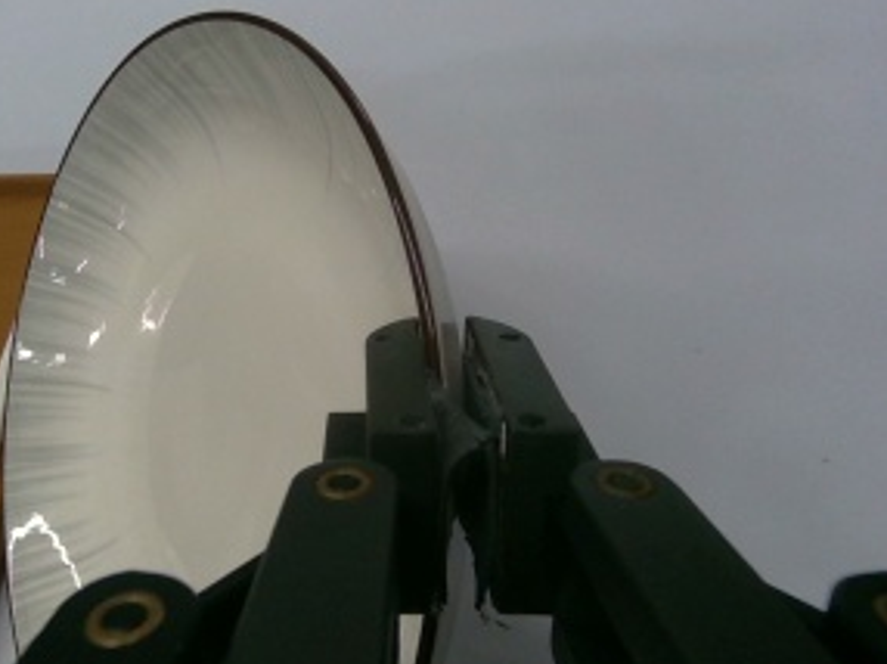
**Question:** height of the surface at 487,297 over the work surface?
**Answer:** Around 0.000 m.

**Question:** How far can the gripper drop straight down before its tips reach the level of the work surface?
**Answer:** Around 0.061 m.

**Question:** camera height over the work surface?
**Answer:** Around 0.162 m.

